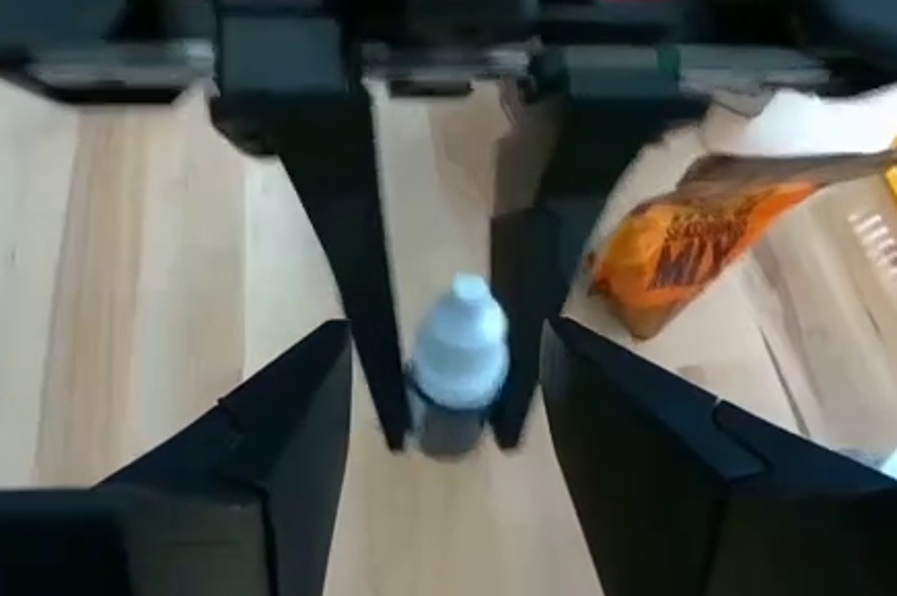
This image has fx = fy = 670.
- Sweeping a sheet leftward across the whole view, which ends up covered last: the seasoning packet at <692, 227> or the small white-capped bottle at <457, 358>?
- The small white-capped bottle
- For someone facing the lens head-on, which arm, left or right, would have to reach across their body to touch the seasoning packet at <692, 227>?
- Right
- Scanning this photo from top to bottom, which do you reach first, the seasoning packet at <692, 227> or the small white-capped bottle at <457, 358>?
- The seasoning packet
